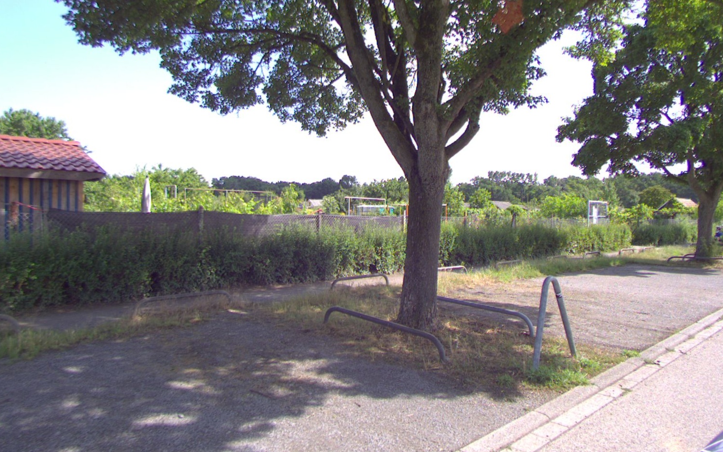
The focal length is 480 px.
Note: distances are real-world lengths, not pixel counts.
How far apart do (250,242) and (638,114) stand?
1270cm

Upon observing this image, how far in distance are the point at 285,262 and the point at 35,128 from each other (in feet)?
128

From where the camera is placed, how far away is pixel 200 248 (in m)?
9.33

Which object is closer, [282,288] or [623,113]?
[282,288]

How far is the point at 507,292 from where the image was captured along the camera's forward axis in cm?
945

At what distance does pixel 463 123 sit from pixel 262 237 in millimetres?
5462

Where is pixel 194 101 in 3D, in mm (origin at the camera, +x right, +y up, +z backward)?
(-3020, 2169, -8402)

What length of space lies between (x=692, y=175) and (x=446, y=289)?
38.6ft

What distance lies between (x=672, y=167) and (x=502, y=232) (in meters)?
6.65

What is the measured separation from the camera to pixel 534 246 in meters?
17.9

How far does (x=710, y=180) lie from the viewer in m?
16.0

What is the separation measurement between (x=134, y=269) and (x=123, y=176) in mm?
23014

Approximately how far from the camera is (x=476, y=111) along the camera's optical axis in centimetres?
617

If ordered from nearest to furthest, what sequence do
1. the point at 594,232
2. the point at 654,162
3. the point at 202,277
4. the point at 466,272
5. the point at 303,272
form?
the point at 202,277 < the point at 303,272 < the point at 466,272 < the point at 654,162 < the point at 594,232

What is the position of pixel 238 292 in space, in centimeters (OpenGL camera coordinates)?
(-237, -122, -907)

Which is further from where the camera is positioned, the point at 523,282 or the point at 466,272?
the point at 466,272

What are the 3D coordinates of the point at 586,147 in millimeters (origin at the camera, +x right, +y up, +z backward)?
(7719, 2619, -16898)

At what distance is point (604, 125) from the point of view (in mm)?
15527

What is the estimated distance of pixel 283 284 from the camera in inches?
398

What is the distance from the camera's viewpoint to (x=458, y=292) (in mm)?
9194

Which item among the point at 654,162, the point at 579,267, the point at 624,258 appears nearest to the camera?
the point at 579,267

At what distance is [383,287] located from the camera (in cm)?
911

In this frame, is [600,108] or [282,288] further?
[600,108]
